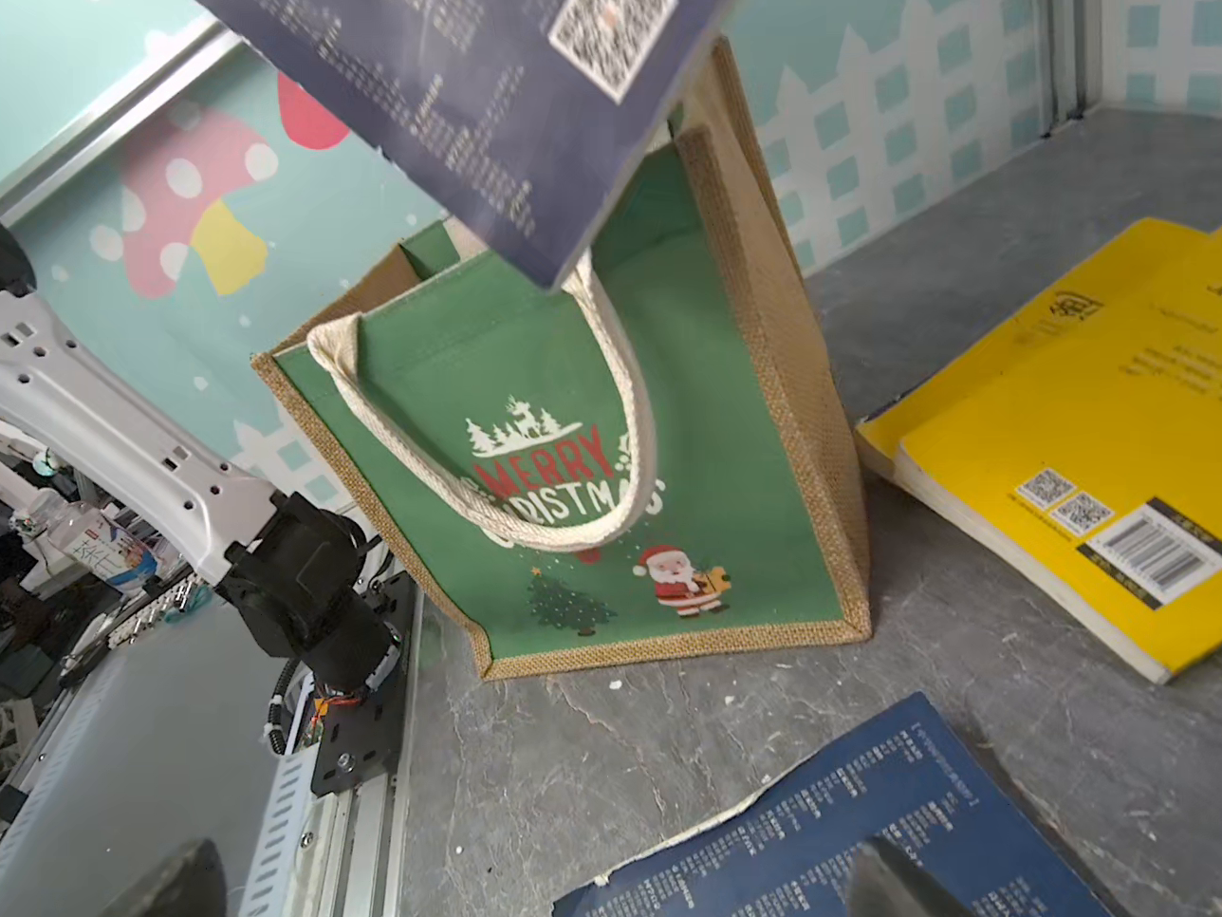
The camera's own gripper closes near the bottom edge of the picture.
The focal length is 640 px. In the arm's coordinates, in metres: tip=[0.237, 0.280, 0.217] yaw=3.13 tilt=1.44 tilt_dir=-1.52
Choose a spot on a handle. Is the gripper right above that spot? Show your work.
Handle: at (335, 337)
Where the gripper would land: below the image
Gap right in the image ≈ -0.089 m
Gap up in the image ≈ 0.242 m
Image right, in the arm's axes = (cos(yaw), sin(yaw)) = (cos(3.13), sin(3.13)) = (-1.000, 0.012)
Image up, in the arm's axes = (-sin(yaw), cos(yaw)) = (-0.012, -1.000)
Move = gap right × image right + gap up × image up = -0.089 × (-1.000, 0.012) + 0.242 × (-0.012, -1.000) = (0.086, -0.243) m
Target = tip + move = (0.237, 0.280) + (0.086, -0.243) = (0.323, 0.037) m
Distance to move = √(0.086² + (-0.243)²) = 0.258 m
Lined up (within 0.02 m)? 0.258 ≥ 0.02, so no
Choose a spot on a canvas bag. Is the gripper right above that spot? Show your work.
Canvas bag: at (492, 388)
Where the gripper would land: below the image
Gap right in the image ≈ -0.031 m
Gap up in the image ≈ 0.227 m
Image right, in the arm's axes = (cos(yaw), sin(yaw)) = (cos(3.13), sin(3.13)) = (-1.000, 0.012)
Image up, in the arm's axes = (-sin(yaw), cos(yaw)) = (-0.012, -1.000)
Move = gap right × image right + gap up × image up = -0.031 × (-1.000, 0.012) + 0.227 × (-0.012, -1.000) = (0.028, -0.227) m
Target = tip + move = (0.237, 0.280) + (0.028, -0.227) = (0.265, 0.053) m
Distance to move = √(0.028² + (-0.227)²) = 0.229 m
Lined up (within 0.02 m)? 0.229 ≥ 0.02, so no
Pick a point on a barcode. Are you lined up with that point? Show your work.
Barcode: at (613, 16)
Where the gripper would land: below the image
Gap right in the image ≈ 0.061 m
Gap up in the image ≈ 0.133 m
Image right, in the arm's axes = (cos(yaw), sin(yaw)) = (cos(3.13), sin(3.13)) = (-1.000, 0.012)
Image up, in the arm's axes = (-sin(yaw), cos(yaw)) = (-0.012, -1.000)
Move = gap right × image right + gap up × image up = 0.061 × (-1.000, 0.012) + 0.133 × (-0.012, -1.000) = (-0.063, -0.132) m
Target = tip + move = (0.237, 0.280) + (-0.063, -0.132) = (0.174, 0.148) m
Distance to move = √((-0.063)² + (-0.132)²) = 0.146 m
Lined up (within 0.02 m)? 0.146 ≥ 0.02, so no
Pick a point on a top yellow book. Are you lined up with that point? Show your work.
Top yellow book: at (1220, 439)
Where the gripper would land: below the image
Gap right in the image ≈ 0.244 m
Gap up in the image ≈ 0.195 m
Image right, in the arm's axes = (cos(yaw), sin(yaw)) = (cos(3.13), sin(3.13)) = (-1.000, 0.012)
Image up, in the arm's axes = (-sin(yaw), cos(yaw)) = (-0.012, -1.000)
Move = gap right × image right + gap up × image up = 0.244 × (-1.000, 0.012) + 0.195 × (-0.012, -1.000) = (-0.246, -0.192) m
Target = tip + move = (0.237, 0.280) + (-0.246, -0.192) = (-0.009, 0.088) m
Distance to move = √((-0.246)² + (-0.192)²) = 0.312 m
Lined up (within 0.02 m)? 0.312 ≥ 0.02, so no
